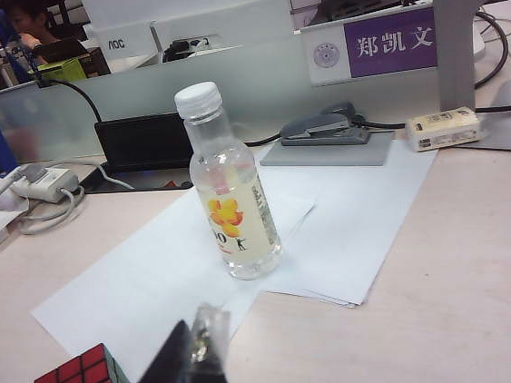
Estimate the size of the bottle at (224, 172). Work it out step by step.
True span: about 20.0 cm
Opposite edges: (191, 86), (263, 273)
Span in the image = sqrt((263 - 191)^2 + (273 - 86)^2) = 200 px
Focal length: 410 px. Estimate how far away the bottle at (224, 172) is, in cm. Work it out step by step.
Distance from the camera = focal length * true span / span in the image = 410 * 20.0 / 200 = 41.0 cm
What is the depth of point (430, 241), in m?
0.401
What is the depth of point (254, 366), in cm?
34.0
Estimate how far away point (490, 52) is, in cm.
73.8
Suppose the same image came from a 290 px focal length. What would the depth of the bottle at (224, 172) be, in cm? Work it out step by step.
Distance from the camera = focal length * true span / span in the image = 290 * 20.0 / 200 = 29.0 cm
